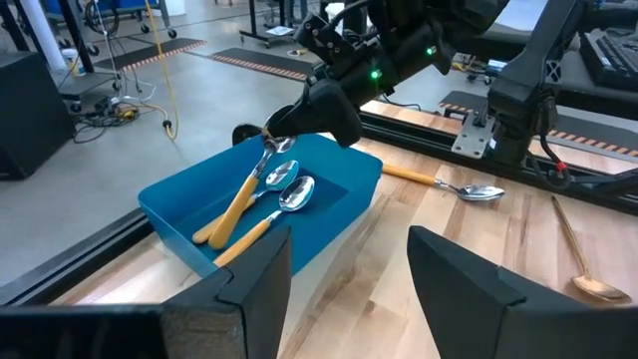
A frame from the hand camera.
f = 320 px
The distance from the camera to the orange-handled spoon at [239, 194] is 39.8 cm.
The point at [391, 251] lies at roughly 39.2 cm from the camera.
In this image, the depth of the point at [576, 93] is roughly 72.0 cm.
Seen from the camera, of the point at [448, 156] and the point at [66, 45] the further one is the point at [66, 45].
From where the picture was taken, the point at [129, 241] is about 38.1 cm away.
